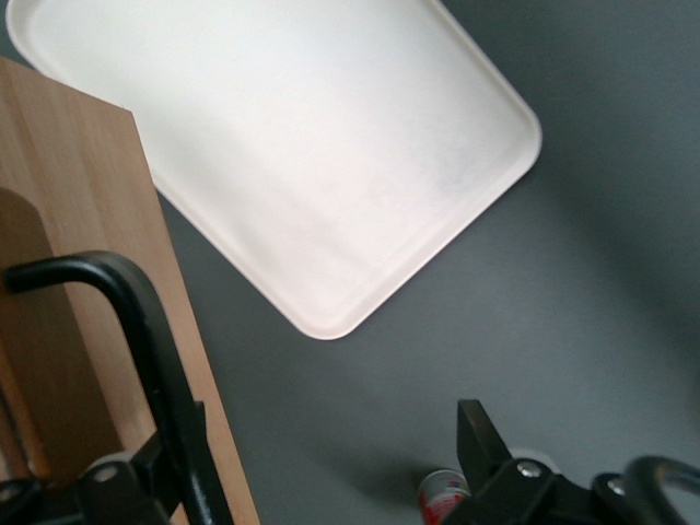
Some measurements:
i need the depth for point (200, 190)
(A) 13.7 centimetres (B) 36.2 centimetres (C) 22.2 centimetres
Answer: (B)
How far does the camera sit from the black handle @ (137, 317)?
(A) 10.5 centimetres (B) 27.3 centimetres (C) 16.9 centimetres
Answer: (A)
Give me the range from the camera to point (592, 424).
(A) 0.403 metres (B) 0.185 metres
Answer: (A)
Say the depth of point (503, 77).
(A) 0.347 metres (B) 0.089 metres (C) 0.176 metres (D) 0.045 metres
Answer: (A)
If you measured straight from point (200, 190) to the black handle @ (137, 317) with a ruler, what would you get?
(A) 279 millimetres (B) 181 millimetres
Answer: (A)
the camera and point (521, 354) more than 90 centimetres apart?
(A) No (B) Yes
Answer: (A)
